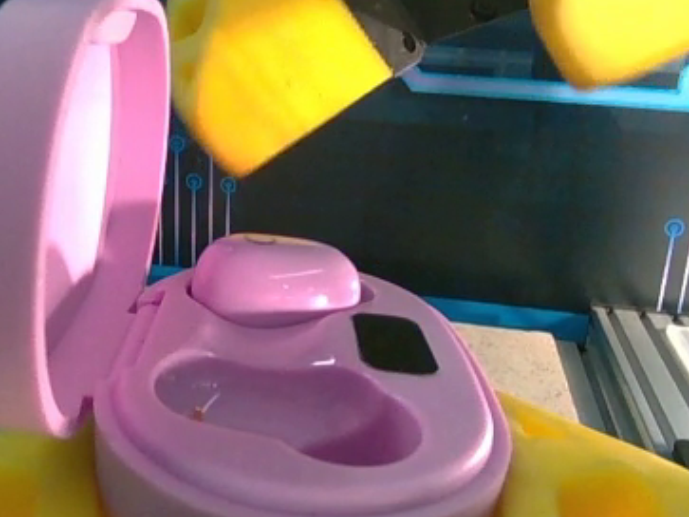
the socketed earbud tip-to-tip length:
2 cm.
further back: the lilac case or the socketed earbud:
The socketed earbud.
